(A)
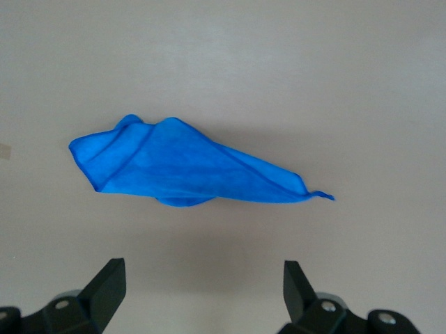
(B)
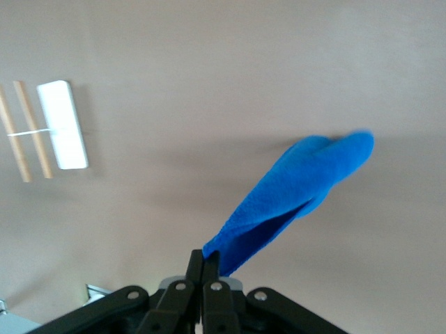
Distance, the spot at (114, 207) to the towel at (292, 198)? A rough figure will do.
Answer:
about 685 millimetres
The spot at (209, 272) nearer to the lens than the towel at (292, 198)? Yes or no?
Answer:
yes
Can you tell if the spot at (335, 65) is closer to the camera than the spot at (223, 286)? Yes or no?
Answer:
no
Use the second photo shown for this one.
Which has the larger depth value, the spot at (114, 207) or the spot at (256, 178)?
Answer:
the spot at (114, 207)
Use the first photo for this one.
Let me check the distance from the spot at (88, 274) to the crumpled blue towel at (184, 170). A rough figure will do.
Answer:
about 264 millimetres
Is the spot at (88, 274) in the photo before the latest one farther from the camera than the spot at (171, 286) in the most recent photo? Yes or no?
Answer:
yes
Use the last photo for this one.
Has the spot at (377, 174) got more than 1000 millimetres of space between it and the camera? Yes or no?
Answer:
no
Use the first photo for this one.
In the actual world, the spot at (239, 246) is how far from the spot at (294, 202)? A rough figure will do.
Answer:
about 124 millimetres
